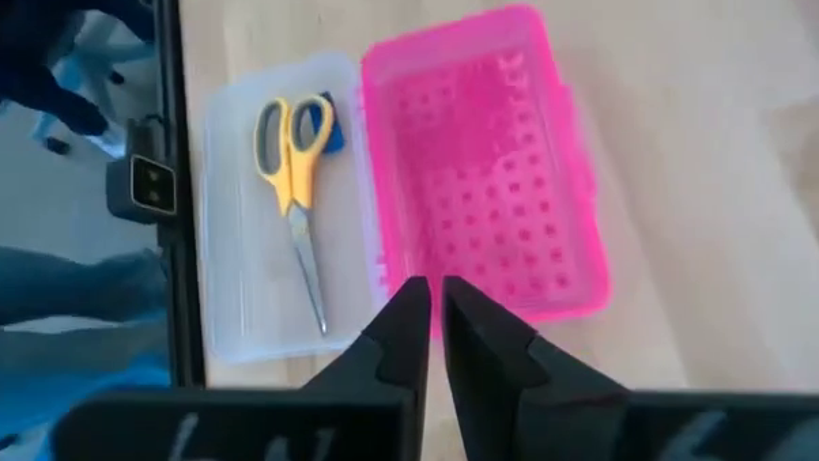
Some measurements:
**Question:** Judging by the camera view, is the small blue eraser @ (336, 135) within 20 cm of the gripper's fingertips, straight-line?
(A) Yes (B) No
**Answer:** (B)

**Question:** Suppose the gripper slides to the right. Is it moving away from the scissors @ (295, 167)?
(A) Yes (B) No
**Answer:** (A)

